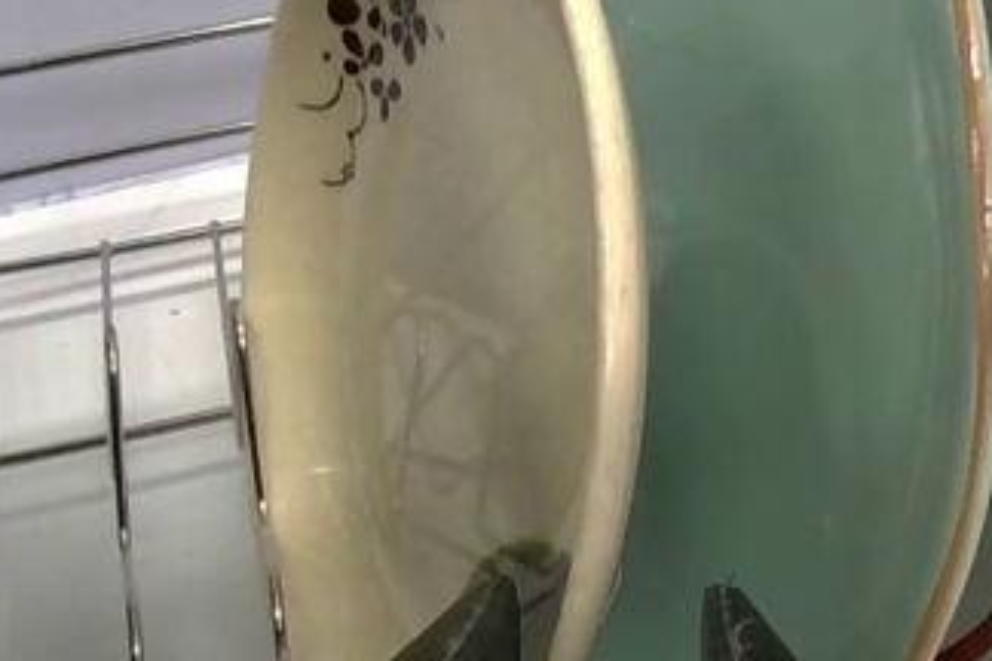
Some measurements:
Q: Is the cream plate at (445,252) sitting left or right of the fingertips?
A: Left
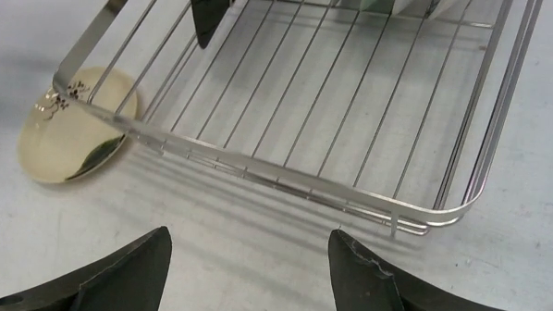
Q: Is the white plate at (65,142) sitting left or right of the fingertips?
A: Left
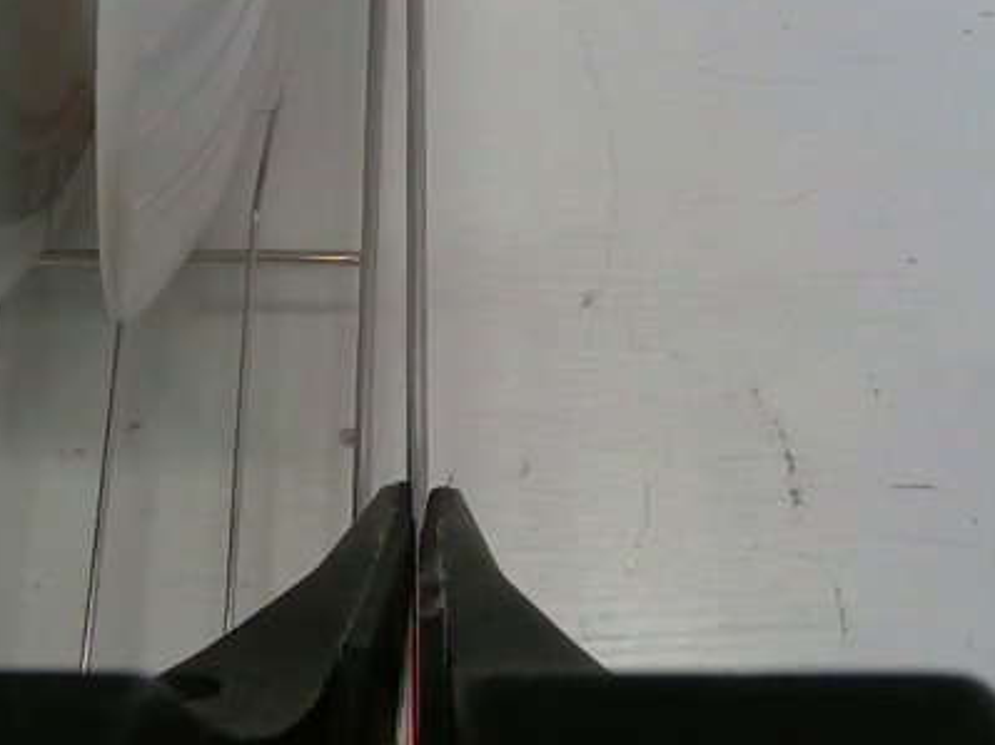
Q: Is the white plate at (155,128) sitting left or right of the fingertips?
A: Left
